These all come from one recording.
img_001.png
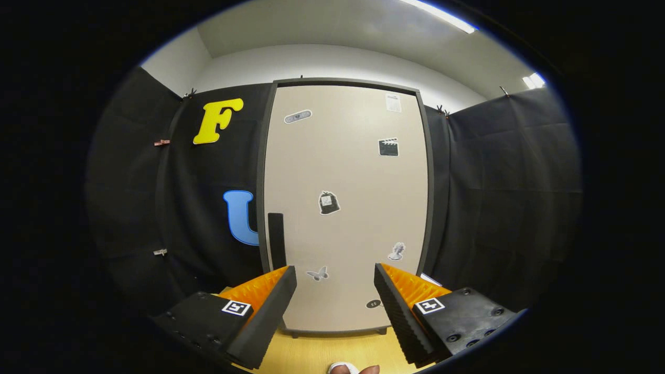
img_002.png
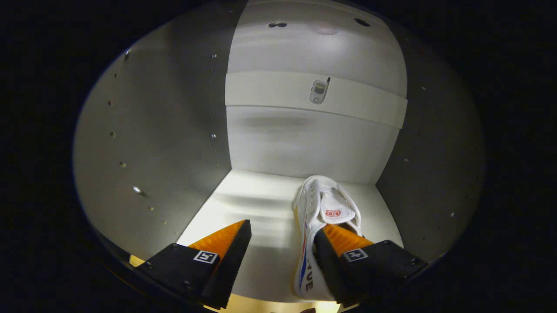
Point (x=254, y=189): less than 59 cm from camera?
Yes
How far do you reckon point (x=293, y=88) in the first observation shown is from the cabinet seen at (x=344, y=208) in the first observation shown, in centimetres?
31.5 cm
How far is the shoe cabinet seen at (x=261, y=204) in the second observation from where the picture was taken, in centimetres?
23.8 cm
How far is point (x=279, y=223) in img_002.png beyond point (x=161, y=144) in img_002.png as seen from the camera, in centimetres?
8.9 cm
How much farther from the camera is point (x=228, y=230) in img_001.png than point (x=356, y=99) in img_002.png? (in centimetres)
51.3 cm
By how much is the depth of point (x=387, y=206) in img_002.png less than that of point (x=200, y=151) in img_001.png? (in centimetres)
46.4 cm
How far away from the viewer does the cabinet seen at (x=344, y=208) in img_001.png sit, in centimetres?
32.1 cm
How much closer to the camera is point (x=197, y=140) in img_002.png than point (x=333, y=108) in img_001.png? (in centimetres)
13.6 cm
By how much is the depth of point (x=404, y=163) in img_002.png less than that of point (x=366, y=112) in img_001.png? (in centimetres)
13.5 cm
